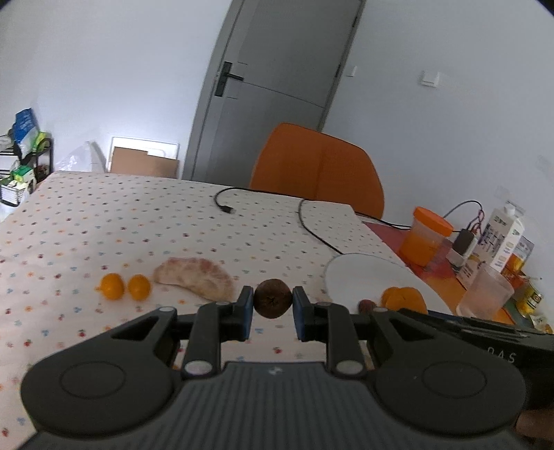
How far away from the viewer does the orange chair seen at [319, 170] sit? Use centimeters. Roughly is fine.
82 cm, roughly.
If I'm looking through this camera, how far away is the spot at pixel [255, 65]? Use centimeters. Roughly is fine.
It's about 142 cm away.
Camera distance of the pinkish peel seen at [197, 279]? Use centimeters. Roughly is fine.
Close to 26 cm.
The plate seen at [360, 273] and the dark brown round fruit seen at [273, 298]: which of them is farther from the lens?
My answer is the plate.
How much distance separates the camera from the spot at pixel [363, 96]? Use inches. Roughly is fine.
The depth is 54 in.
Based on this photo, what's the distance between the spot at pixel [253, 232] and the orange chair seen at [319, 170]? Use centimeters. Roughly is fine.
I get 50 cm.
